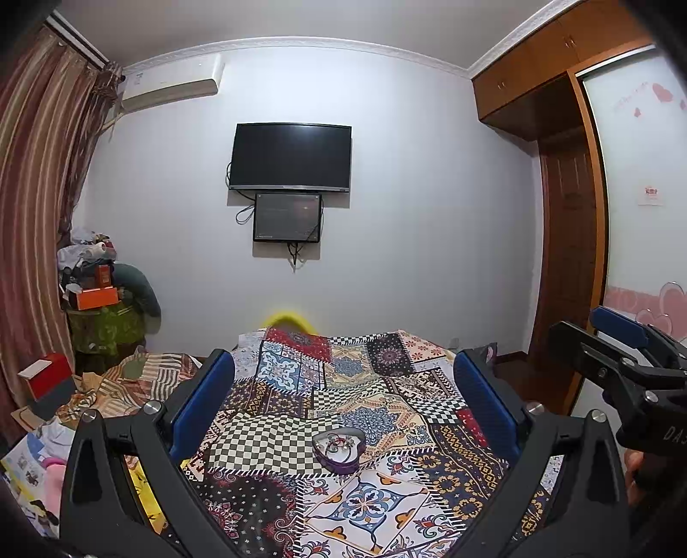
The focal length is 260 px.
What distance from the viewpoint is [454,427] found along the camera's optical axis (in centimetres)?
46.0

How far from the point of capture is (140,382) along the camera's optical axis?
0.78m

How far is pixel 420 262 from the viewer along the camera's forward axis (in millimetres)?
1739

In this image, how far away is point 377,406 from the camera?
56.8 centimetres

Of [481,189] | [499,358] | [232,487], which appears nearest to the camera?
[232,487]

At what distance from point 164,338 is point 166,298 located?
305 millimetres

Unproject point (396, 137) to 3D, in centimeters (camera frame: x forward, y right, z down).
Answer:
(160.4, 35.5, -94.5)

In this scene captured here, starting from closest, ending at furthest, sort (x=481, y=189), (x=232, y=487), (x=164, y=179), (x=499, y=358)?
(x=232, y=487) < (x=164, y=179) < (x=481, y=189) < (x=499, y=358)

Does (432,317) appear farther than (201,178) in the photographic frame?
Yes

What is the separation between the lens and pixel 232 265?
1.54 metres

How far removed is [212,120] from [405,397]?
1888mm

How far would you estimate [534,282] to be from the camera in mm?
1926

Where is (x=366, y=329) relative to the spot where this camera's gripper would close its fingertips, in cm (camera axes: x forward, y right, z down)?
(160.9, 14.7, 31.8)

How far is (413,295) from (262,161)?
130.9cm

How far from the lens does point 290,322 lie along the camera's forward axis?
64.31 inches

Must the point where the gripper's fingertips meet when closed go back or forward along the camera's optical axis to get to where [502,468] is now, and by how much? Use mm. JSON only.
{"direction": "forward", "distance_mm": 163}

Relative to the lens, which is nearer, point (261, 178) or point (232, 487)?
point (232, 487)

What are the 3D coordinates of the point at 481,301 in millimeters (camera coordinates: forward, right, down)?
(1870, 1074, 200)

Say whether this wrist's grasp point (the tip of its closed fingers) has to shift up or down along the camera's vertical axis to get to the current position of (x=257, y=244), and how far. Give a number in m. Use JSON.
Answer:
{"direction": "up", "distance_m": 0.232}

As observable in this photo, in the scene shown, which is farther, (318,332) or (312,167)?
(318,332)

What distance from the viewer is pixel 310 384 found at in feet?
2.39

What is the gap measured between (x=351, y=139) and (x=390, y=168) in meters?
0.31

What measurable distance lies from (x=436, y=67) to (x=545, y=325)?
234.7 cm

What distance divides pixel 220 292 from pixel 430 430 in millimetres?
1478

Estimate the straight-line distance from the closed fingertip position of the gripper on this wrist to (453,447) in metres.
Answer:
0.45

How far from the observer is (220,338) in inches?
62.33

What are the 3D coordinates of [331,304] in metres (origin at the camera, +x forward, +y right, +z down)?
(1.678, -0.084, 0.178)
